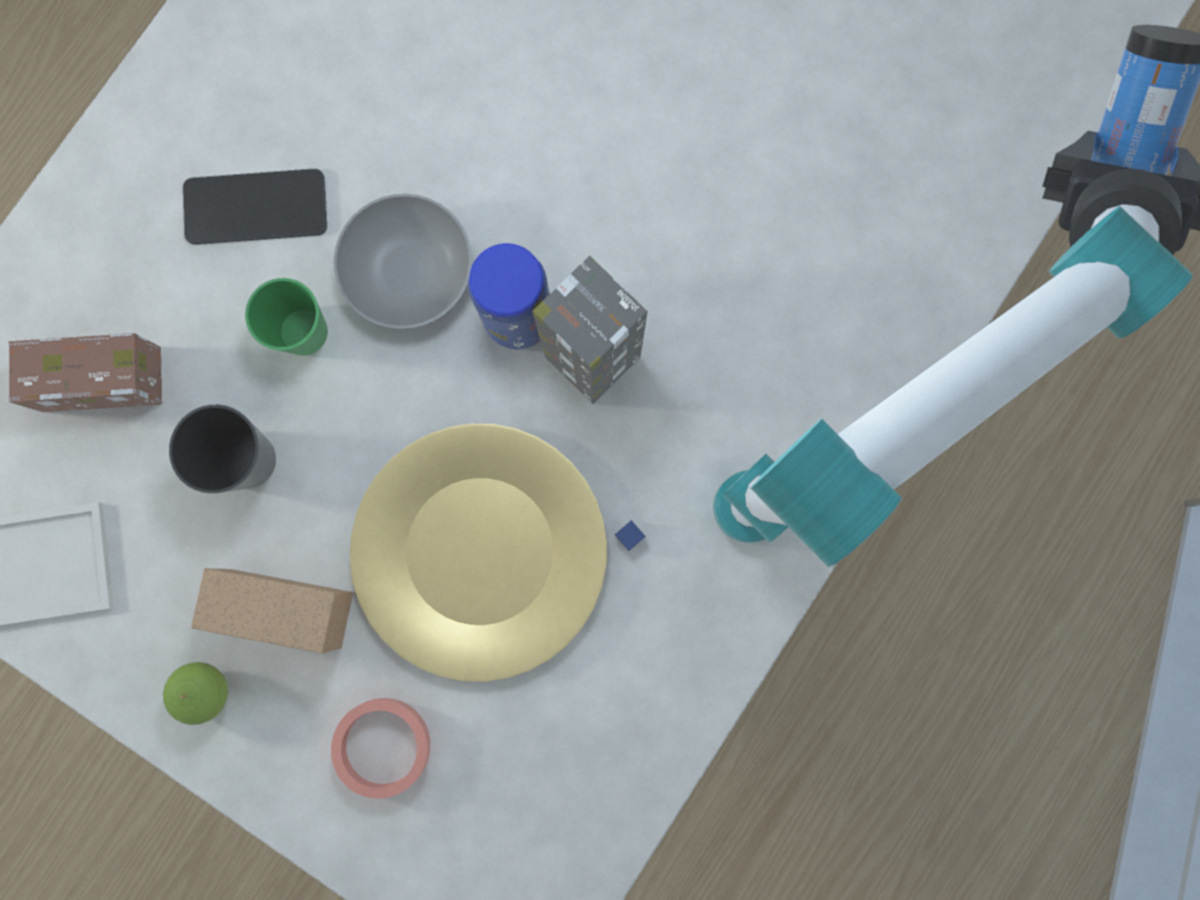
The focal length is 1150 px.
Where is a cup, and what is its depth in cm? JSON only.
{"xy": [220, 451], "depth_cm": 119.8}
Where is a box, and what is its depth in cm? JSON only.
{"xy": [85, 372], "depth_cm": 114.4}
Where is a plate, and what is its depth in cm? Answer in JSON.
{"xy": [478, 552], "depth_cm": 118.8}
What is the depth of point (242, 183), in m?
1.229
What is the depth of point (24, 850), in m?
2.020
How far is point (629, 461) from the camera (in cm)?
120.2
